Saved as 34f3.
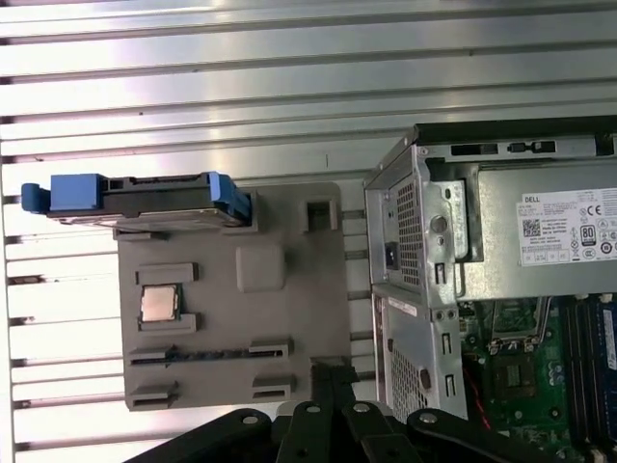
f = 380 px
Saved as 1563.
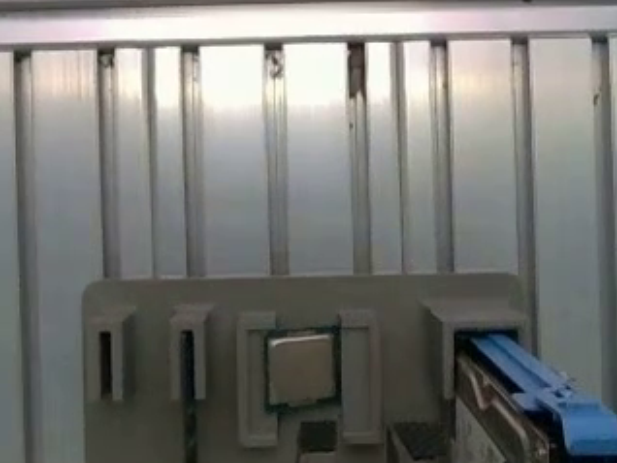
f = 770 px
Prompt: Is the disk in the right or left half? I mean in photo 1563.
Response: right

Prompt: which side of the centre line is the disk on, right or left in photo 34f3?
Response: left

